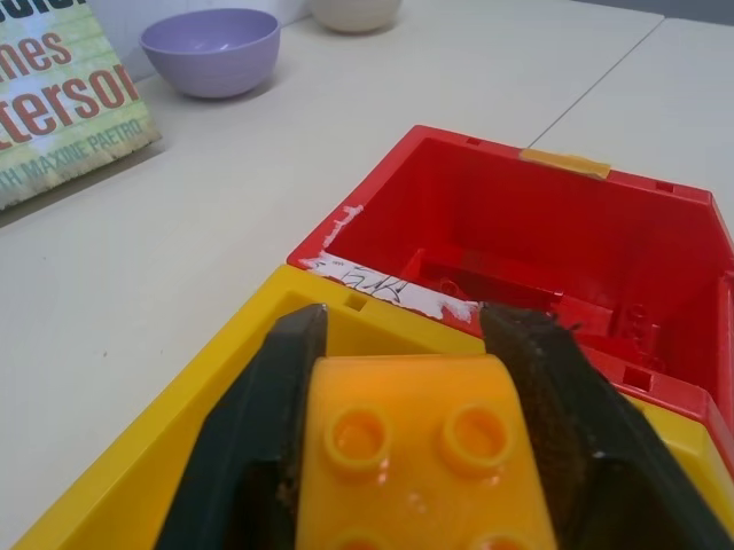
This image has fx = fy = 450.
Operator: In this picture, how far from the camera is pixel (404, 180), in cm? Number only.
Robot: 21.4
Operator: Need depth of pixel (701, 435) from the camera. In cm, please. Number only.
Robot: 11.2
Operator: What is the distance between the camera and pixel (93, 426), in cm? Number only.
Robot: 20.5
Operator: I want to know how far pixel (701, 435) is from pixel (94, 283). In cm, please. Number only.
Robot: 29.6
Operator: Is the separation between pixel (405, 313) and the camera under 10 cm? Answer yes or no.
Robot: No.
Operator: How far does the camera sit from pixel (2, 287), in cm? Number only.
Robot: 26.9
